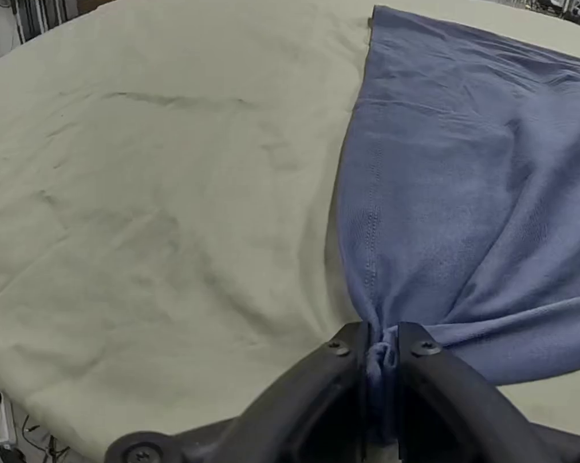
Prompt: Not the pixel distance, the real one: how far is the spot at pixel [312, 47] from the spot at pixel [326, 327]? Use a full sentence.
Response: The real-world distance between the spot at pixel [312, 47] and the spot at pixel [326, 327] is approximately 287 mm.

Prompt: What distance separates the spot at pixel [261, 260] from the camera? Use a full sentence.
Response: From the viewpoint of this photo, the spot at pixel [261, 260] is 133 mm away.

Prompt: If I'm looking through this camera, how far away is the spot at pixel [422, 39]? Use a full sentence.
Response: Looking through the camera, the spot at pixel [422, 39] is about 312 mm away.

